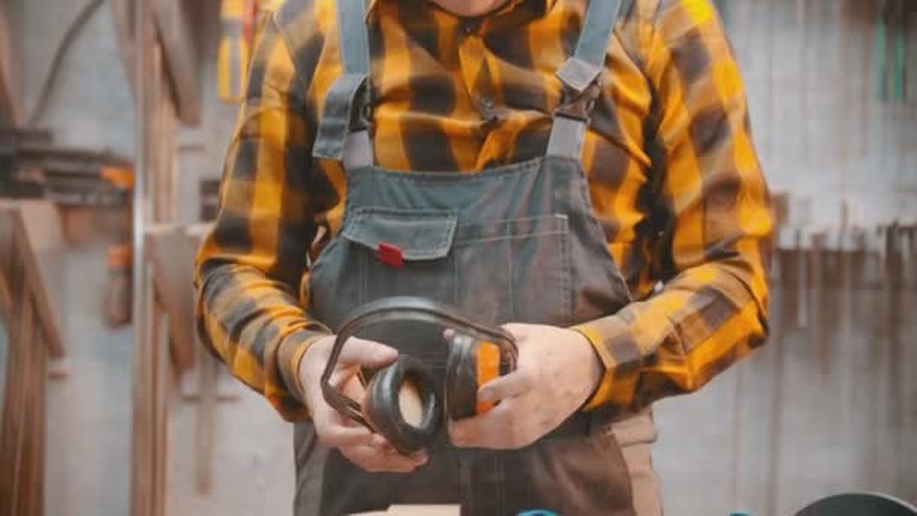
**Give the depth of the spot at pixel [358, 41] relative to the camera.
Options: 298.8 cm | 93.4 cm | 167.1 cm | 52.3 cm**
167.1 cm

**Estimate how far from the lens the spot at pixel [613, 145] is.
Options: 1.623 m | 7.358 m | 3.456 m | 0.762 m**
1.623 m

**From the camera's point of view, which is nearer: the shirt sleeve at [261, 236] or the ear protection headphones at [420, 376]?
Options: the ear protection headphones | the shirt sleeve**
the ear protection headphones

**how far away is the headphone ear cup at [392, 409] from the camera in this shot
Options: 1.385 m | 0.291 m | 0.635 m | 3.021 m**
1.385 m

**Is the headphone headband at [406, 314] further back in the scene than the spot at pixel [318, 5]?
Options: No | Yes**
No

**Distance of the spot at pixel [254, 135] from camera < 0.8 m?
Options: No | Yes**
No

